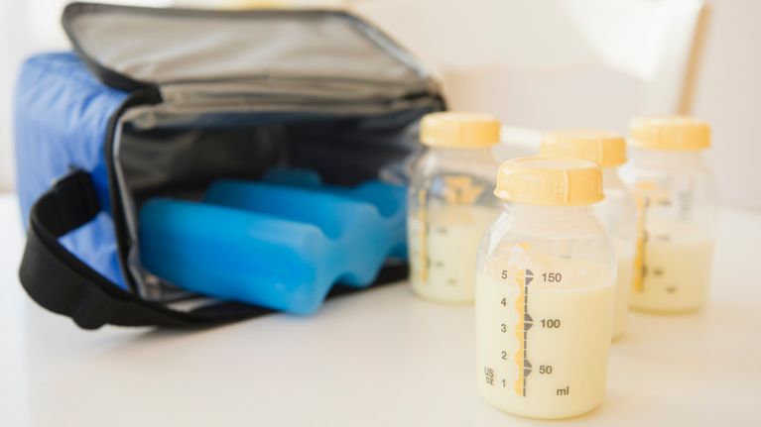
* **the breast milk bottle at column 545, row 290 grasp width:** 6cm
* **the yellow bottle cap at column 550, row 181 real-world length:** 5cm
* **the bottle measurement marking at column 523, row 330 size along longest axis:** 6cm
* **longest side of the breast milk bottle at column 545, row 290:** 12cm
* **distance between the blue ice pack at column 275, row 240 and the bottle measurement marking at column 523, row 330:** 18cm
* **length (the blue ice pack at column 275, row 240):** 15cm
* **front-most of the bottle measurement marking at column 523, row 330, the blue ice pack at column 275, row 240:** The bottle measurement marking
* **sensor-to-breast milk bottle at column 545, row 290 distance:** 52cm
